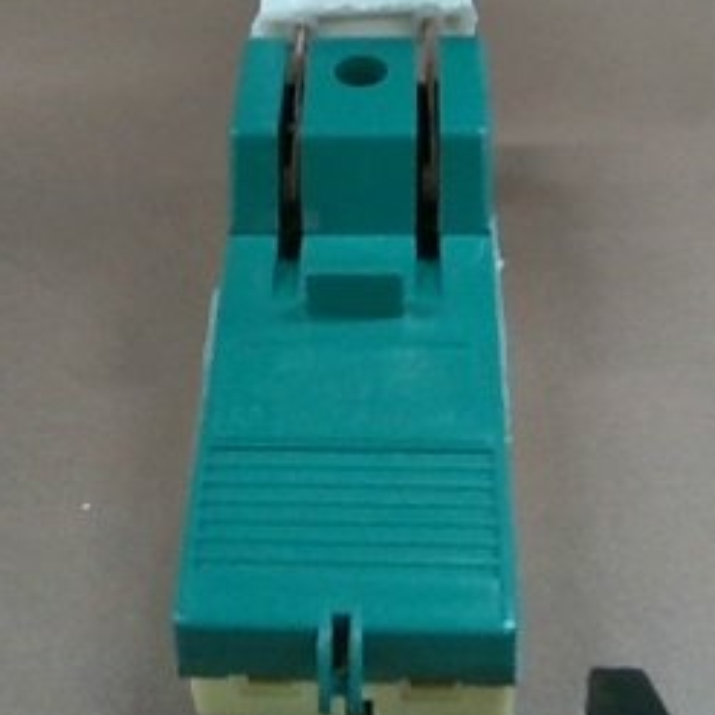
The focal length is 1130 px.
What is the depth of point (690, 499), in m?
0.178
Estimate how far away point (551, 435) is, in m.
0.188
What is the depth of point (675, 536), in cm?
17.3
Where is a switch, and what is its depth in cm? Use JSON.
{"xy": [348, 429], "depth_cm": 15.3}
